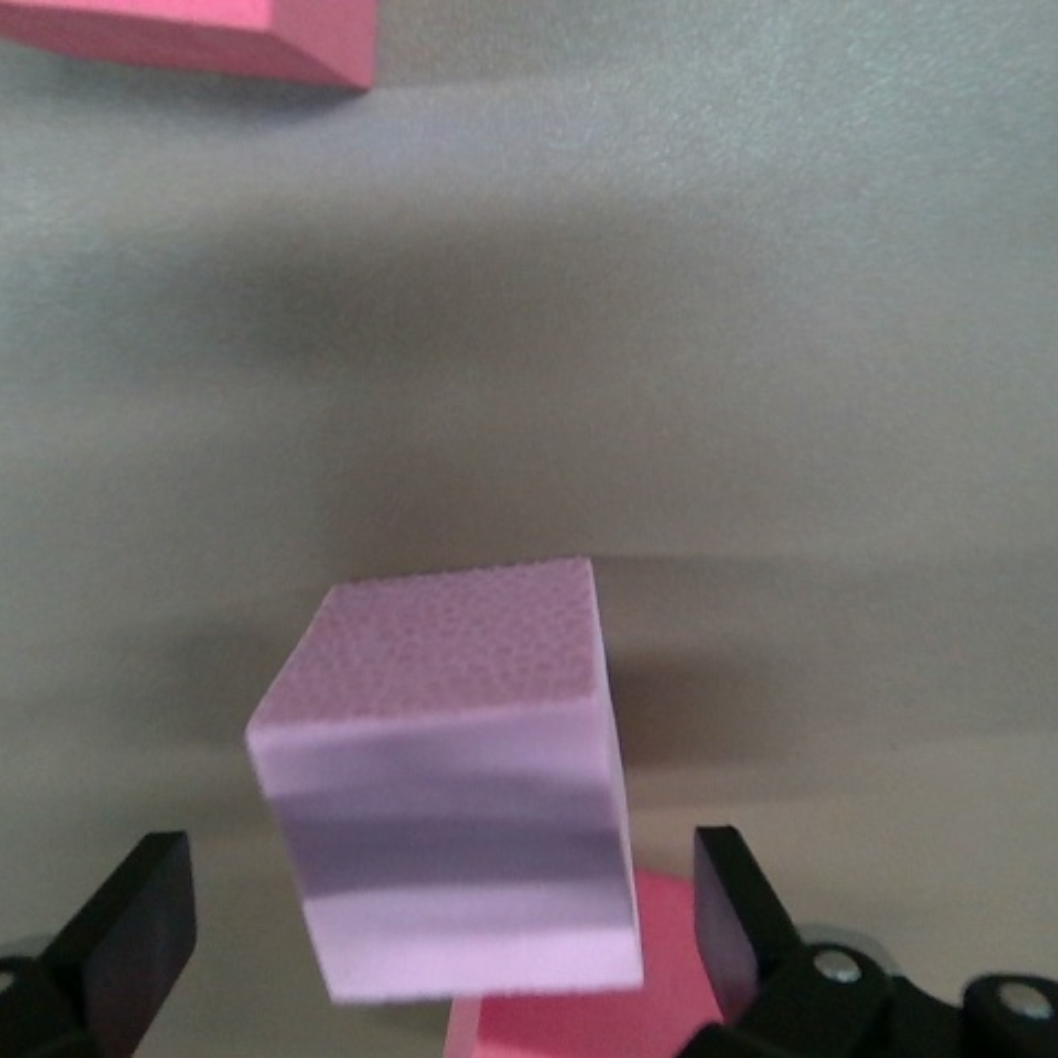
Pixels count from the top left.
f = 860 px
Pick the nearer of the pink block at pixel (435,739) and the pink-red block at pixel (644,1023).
The pink block.

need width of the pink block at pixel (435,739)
Approx. 57 millimeters.

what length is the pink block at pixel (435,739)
Approx. 81 millimeters.

